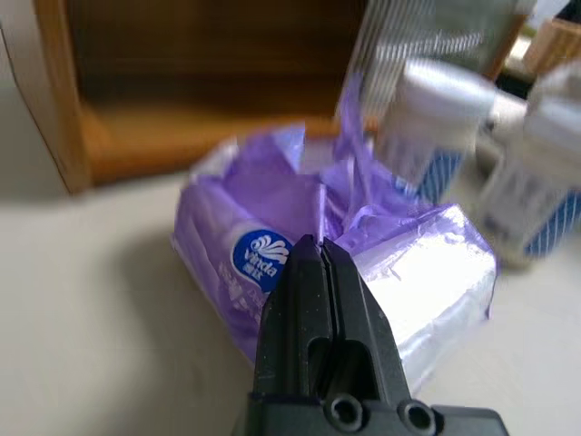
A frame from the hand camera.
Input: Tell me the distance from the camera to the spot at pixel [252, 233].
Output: The camera is 12.1 cm from the spot at pixel [252, 233].
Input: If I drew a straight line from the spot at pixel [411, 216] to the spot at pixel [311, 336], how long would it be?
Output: I get 8.4 cm.
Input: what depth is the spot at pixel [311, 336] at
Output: Looks like 6.7 cm.
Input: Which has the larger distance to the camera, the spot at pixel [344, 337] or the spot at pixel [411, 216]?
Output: I'd go with the spot at pixel [411, 216].
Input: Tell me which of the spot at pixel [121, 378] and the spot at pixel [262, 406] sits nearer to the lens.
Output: The spot at pixel [262, 406], I think.
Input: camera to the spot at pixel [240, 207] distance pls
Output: 13.3 cm, roughly.
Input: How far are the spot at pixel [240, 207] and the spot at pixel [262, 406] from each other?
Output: It comes to 8.6 cm.
